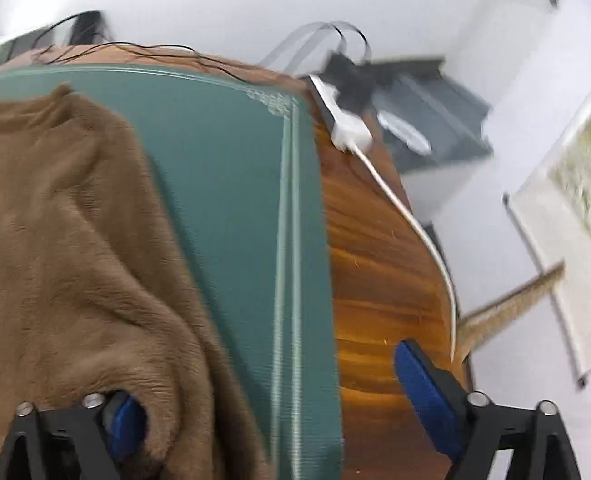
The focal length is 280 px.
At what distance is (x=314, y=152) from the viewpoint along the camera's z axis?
1.026ft

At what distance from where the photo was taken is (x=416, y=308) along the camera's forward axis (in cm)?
21.7

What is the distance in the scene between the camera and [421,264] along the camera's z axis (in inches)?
10.15

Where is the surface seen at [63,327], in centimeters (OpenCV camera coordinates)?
(-10.9, 3.9, 9.3)

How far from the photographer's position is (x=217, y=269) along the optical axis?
172 mm

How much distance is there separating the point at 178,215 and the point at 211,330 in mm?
96

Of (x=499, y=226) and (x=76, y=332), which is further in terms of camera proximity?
(x=499, y=226)

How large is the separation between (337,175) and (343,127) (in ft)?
0.27

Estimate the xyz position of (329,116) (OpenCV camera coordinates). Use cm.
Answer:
(4.8, -17.4, 36.2)

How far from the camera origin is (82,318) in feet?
0.33

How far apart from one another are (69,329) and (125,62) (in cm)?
48.9

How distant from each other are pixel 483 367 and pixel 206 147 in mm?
1118

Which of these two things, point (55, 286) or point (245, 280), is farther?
point (245, 280)

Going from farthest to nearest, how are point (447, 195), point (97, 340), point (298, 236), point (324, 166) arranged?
1. point (447, 195)
2. point (324, 166)
3. point (298, 236)
4. point (97, 340)

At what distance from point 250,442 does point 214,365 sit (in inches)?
1.58

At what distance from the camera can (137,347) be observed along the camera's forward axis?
0.307 feet

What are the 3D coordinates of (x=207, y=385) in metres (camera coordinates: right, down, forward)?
(-0.036, 0.060, 0.100)

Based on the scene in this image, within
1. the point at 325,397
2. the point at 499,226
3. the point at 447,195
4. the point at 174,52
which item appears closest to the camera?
the point at 325,397

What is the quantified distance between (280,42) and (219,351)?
185.9cm

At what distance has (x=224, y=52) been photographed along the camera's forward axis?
1.47 m

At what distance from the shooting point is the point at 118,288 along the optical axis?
10.9cm

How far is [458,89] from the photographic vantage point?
1.31 meters

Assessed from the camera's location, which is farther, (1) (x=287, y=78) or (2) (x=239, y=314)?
(1) (x=287, y=78)
